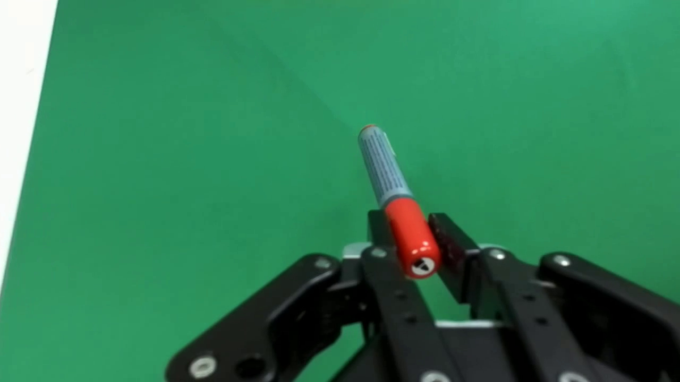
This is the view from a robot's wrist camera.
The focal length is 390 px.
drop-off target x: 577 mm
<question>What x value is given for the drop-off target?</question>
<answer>The drop-off target x is 577 mm.</answer>
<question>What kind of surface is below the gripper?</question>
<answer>It's a plain, flat green surface.</answer>
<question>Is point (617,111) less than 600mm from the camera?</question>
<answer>yes</answer>
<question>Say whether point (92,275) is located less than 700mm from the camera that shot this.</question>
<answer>yes</answer>
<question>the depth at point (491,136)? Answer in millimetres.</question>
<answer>335</answer>
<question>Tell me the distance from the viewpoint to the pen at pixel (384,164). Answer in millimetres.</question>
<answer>199</answer>
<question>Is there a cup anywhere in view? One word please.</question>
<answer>No</answer>
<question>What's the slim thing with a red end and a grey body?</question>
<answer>It's a marker pen with a red cap.</answer>
